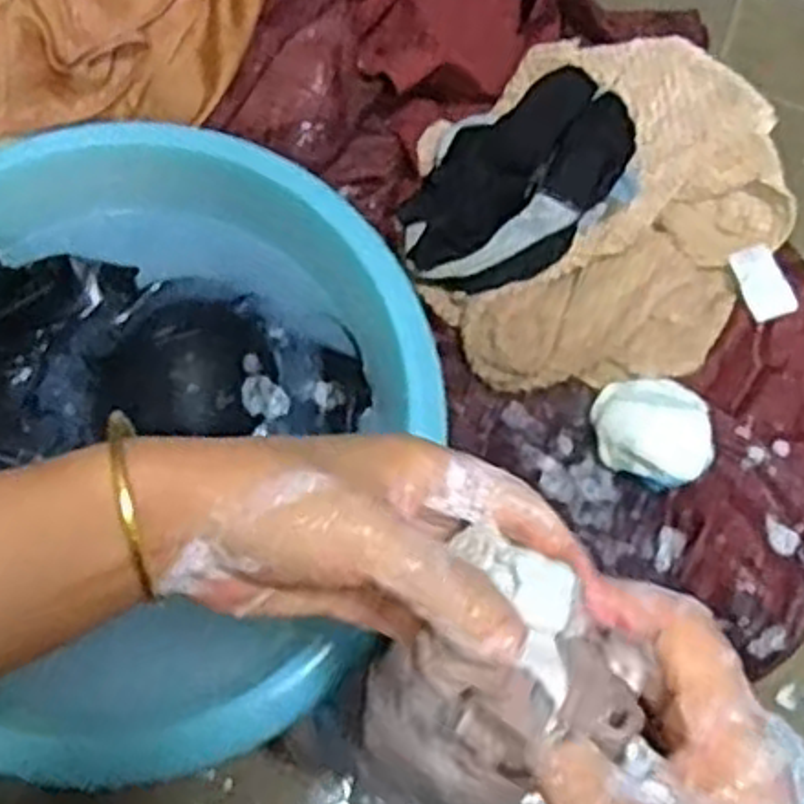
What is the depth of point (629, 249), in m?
0.656
